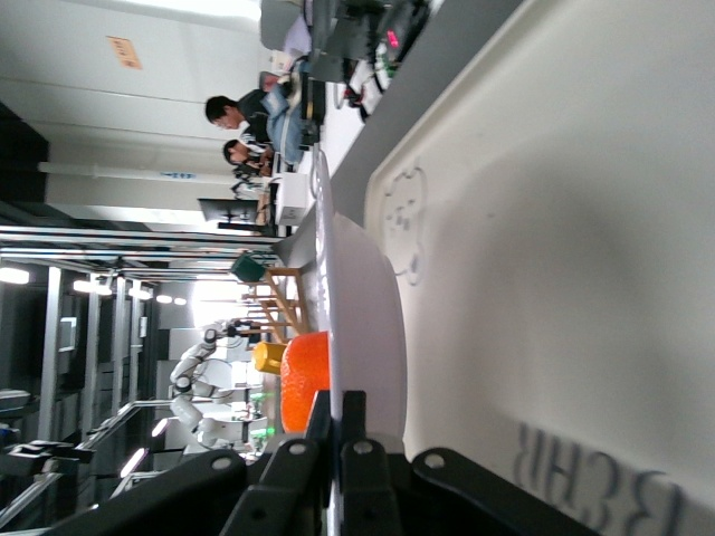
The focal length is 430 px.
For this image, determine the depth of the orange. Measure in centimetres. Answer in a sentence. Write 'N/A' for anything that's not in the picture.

That's 21.7cm.

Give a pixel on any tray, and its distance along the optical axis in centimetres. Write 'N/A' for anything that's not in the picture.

(581, 222), 16.0cm

